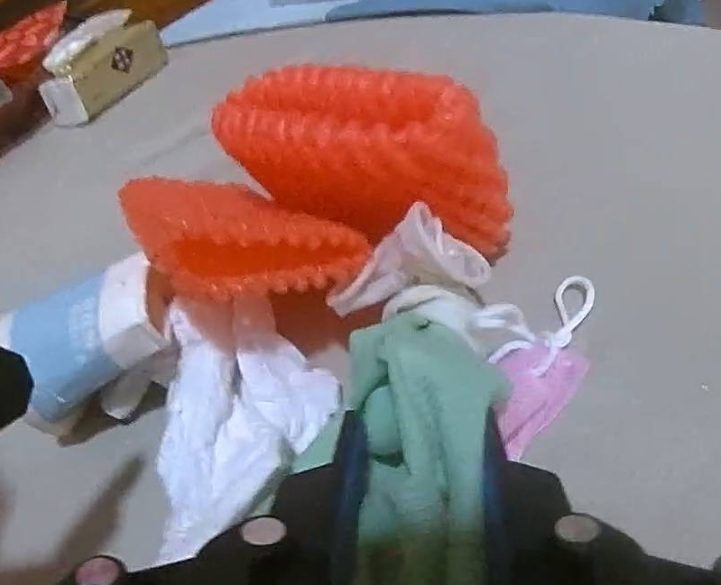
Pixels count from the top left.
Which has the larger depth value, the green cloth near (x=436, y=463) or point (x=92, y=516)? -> point (x=92, y=516)
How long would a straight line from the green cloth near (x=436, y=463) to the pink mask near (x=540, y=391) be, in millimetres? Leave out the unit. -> 53
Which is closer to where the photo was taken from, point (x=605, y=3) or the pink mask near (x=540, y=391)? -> pink mask near (x=540, y=391)
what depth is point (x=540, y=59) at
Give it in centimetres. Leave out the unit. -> 29.5
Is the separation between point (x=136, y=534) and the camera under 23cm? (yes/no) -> yes
